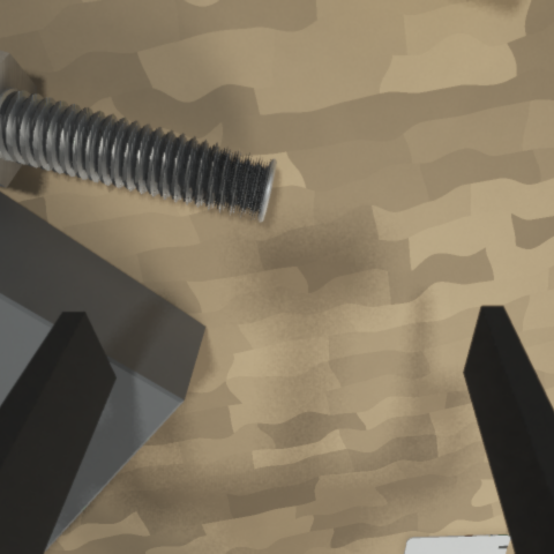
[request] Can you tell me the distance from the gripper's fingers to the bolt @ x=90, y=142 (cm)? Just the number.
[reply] 7.5
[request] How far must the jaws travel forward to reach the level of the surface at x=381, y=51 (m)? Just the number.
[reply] 0.078
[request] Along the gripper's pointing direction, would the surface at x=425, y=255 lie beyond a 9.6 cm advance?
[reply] Nope
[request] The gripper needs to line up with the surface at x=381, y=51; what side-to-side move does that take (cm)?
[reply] 2.7 right
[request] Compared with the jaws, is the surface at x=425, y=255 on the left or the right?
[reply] right
